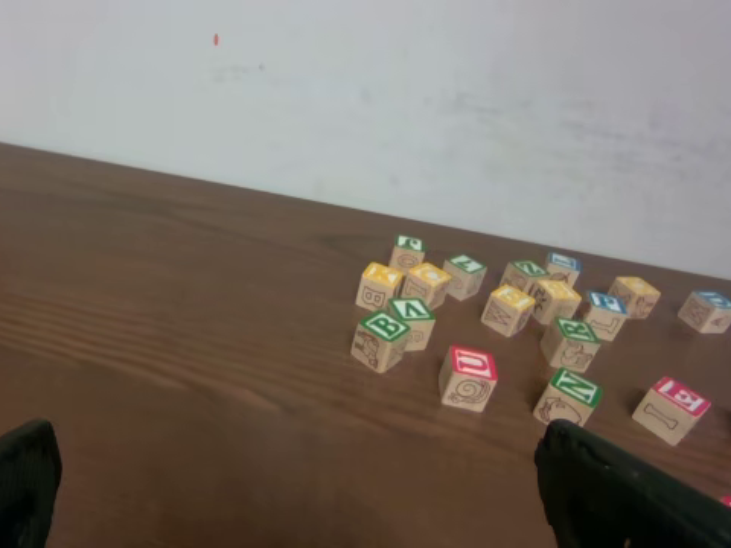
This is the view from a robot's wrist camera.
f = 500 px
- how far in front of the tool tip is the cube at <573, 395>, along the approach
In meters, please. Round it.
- 0.19m.
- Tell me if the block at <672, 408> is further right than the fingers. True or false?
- True.
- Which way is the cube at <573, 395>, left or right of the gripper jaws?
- For the cube at <573, 395>, it's right.
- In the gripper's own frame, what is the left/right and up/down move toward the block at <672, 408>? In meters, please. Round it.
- Move 0.26m to the right and 0.16m down.
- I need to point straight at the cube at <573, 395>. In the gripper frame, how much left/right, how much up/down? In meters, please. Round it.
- Shift 0.19m to the right and 0.14m down.
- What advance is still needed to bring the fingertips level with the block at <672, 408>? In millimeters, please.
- Close to 190mm.
